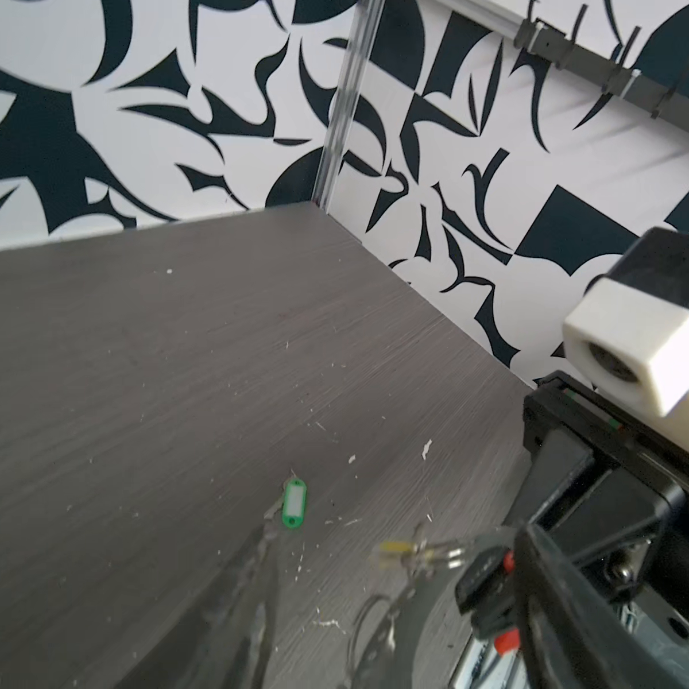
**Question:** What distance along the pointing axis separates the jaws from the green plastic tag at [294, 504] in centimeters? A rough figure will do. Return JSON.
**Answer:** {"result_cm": 23}

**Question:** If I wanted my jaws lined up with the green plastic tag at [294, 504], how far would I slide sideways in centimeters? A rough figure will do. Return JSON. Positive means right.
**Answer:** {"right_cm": -10}

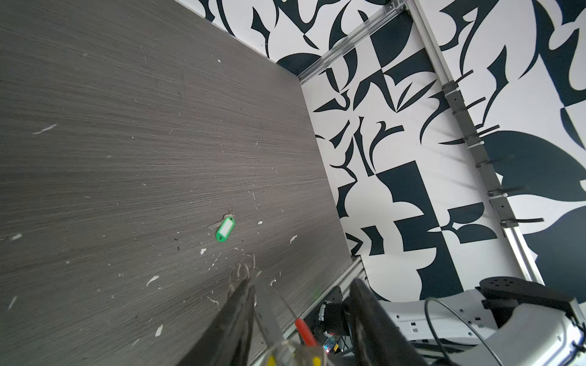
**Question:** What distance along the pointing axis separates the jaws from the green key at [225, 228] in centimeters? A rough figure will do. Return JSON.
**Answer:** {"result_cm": 24}

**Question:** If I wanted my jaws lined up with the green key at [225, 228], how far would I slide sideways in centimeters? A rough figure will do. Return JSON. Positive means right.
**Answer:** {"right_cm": -14}

